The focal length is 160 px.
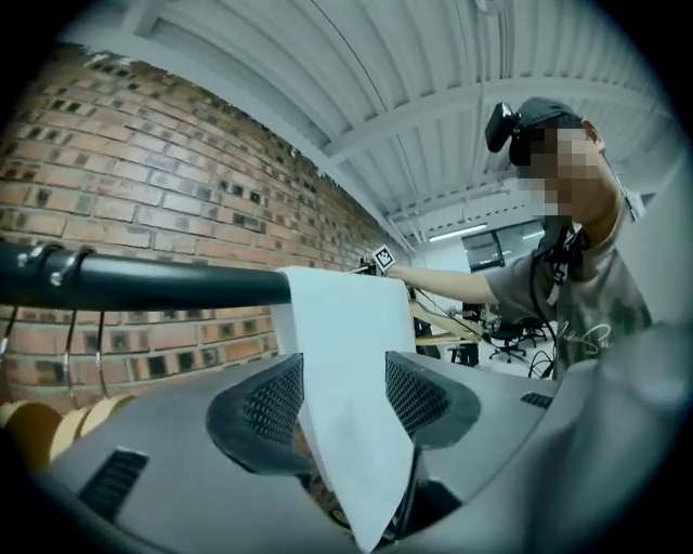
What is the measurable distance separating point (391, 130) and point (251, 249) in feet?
4.43

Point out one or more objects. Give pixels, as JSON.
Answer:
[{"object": "rail", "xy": [162, 284]}]

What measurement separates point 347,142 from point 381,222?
3.874 ft

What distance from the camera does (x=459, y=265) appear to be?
3434mm

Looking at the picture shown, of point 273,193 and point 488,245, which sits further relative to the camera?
point 488,245

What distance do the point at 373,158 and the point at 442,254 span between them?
10.031ft

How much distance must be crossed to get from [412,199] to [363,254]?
5.489ft

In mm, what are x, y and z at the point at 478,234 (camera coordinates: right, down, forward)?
(3364, -1027, 3396)

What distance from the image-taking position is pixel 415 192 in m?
2.15

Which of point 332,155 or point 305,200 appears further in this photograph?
point 332,155

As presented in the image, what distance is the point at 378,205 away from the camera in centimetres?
242.2

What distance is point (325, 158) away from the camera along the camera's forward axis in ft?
3.84

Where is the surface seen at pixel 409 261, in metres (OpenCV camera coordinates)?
(1.579, -0.330, 3.785)

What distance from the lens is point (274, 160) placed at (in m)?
0.68

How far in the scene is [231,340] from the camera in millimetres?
400

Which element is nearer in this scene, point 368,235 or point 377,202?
point 368,235

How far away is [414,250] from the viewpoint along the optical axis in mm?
3839

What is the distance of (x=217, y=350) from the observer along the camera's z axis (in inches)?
14.10
